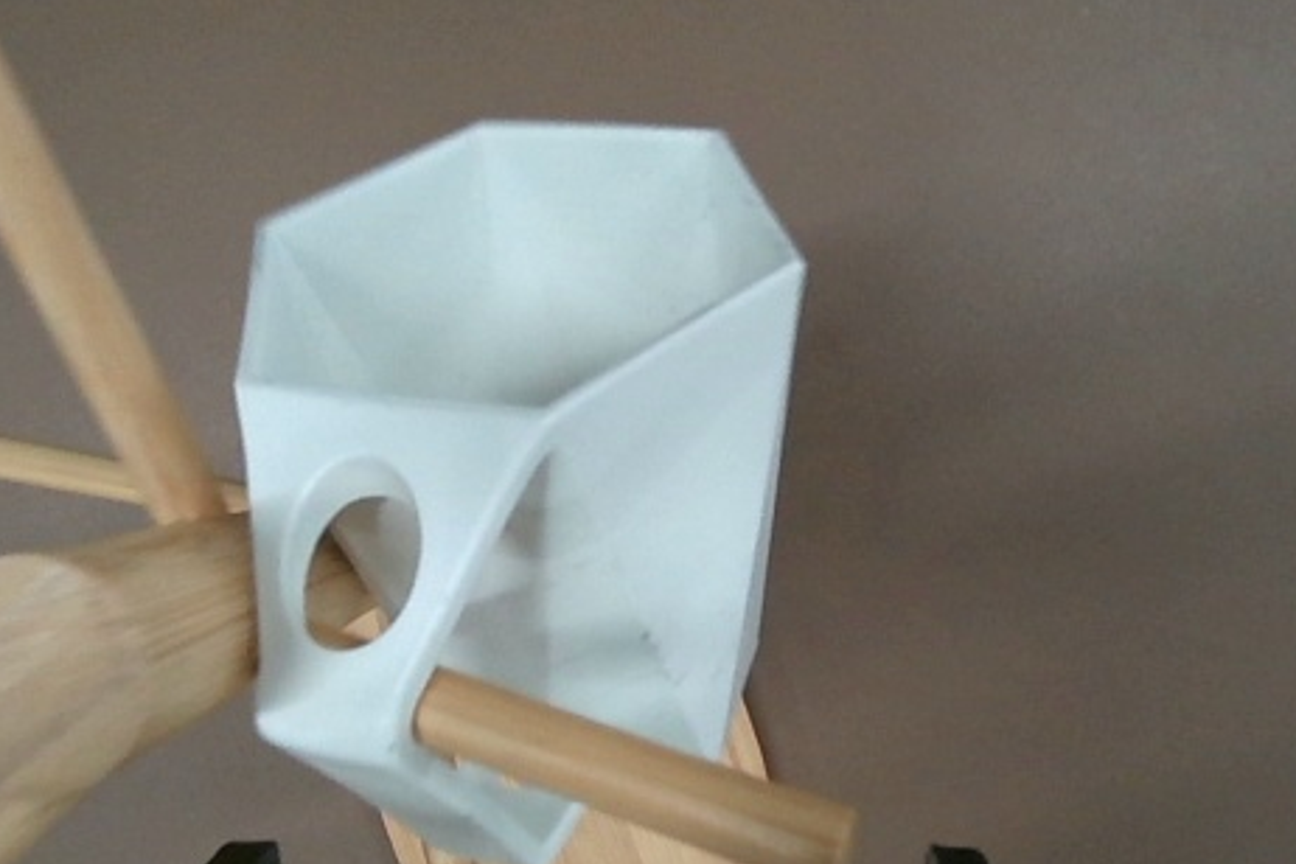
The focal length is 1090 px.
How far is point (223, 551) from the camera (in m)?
0.14
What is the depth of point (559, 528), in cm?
14.4
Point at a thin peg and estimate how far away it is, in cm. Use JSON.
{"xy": [610, 772], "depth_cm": 12.3}
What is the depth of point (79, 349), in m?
0.14
